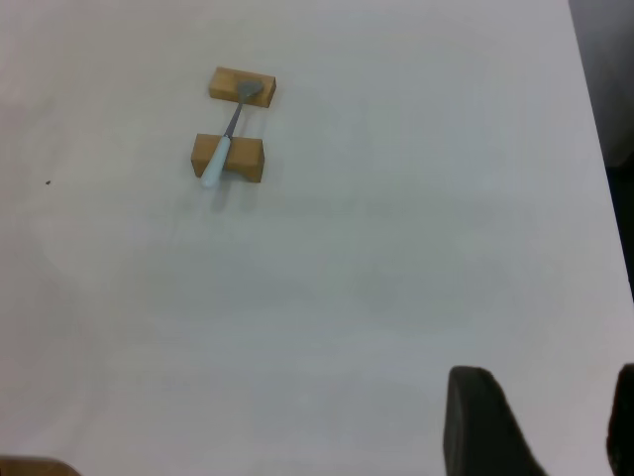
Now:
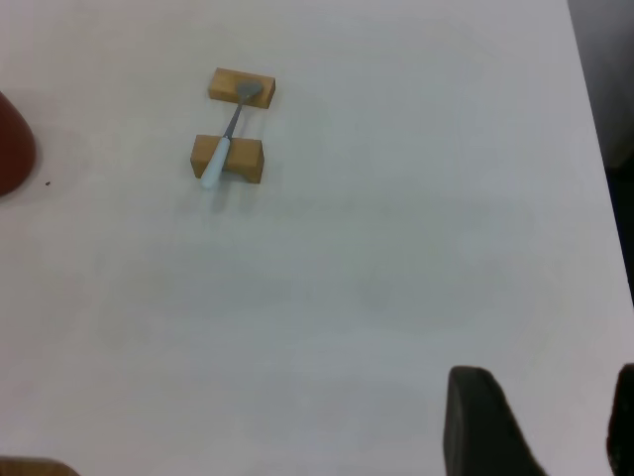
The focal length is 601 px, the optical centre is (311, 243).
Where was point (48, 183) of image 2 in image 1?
[48, 182]
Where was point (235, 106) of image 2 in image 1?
[235, 105]
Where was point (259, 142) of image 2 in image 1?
[259, 141]
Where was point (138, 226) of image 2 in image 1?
[138, 225]
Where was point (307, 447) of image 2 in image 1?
[307, 447]
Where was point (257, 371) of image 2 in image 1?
[257, 371]
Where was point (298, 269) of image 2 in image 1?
[298, 268]
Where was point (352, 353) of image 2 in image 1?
[352, 353]
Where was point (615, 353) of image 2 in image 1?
[616, 354]
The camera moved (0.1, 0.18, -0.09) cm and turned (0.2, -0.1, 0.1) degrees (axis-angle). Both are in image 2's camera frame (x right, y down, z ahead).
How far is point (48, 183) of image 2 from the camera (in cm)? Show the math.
In image 1: (48, 182)
Lens distortion: small
Without the rotation = (48, 182) rotated by (-0.2, 0.1, -0.1) degrees = (49, 185)
Parallax in y = 185 - 183 = 2 px, too small to triangulate
Depth ≈ 56.4 cm
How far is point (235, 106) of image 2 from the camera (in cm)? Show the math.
In image 1: (235, 105)
Lens distortion: small
Without the rotation = (235, 105) rotated by (-0.2, 0.1, -0.1) degrees = (236, 107)
Parallax in x = 236 - 235 = 1 px, too small to triangulate
Depth ≈ 61.4 cm
